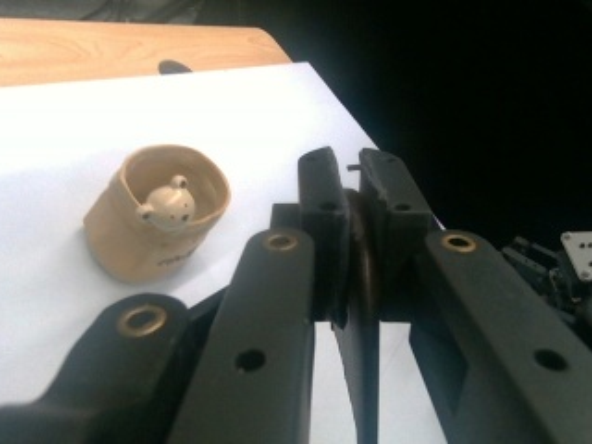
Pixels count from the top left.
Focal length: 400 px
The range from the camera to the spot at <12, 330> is 0.250 meters.
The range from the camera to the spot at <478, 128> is 1.134 meters.
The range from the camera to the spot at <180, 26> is 0.550 meters.
